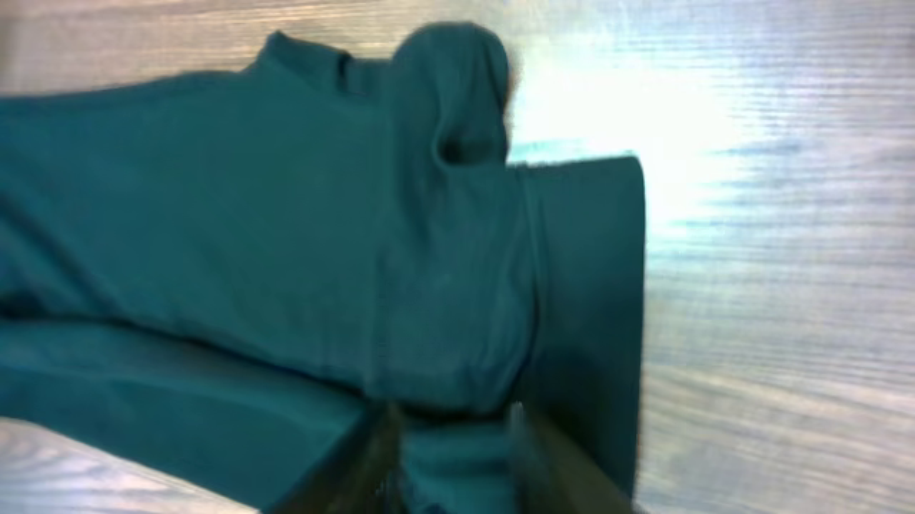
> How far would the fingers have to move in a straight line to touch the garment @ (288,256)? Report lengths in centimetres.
25.4 cm.
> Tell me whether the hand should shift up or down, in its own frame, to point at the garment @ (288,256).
Down.
